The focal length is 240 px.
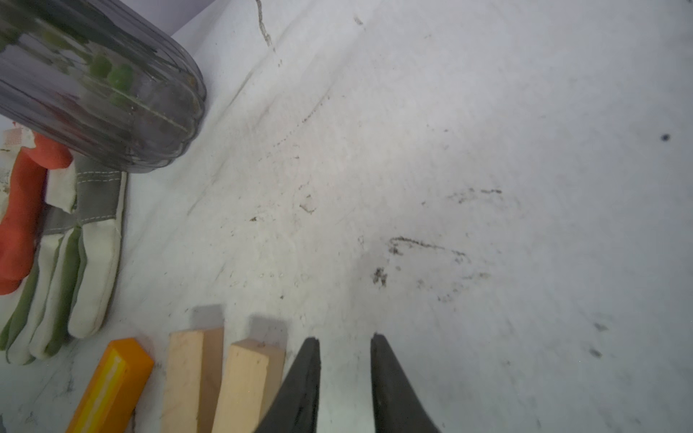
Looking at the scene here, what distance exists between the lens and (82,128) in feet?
0.506

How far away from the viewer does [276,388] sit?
11.9 cm

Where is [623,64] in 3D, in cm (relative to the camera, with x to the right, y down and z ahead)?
(12.2, -5.8, 10.5)

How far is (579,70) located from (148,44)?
237 millimetres

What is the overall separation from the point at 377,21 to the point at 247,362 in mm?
199

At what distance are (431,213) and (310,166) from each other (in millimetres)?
74

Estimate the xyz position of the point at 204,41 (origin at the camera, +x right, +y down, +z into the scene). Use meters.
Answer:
(-0.123, -0.140, 0.217)

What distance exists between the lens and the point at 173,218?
0.178 meters

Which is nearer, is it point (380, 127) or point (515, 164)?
point (515, 164)

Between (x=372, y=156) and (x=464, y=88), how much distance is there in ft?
0.186

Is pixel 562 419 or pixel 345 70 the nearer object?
pixel 562 419

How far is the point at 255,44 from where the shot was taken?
19.3cm

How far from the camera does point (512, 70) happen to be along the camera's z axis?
0.395 feet

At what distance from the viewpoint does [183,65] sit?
173mm

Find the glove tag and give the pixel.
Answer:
(12, 138)

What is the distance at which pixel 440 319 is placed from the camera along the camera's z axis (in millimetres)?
106

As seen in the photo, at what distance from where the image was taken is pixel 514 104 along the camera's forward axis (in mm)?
116

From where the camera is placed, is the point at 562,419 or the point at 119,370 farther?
the point at 119,370
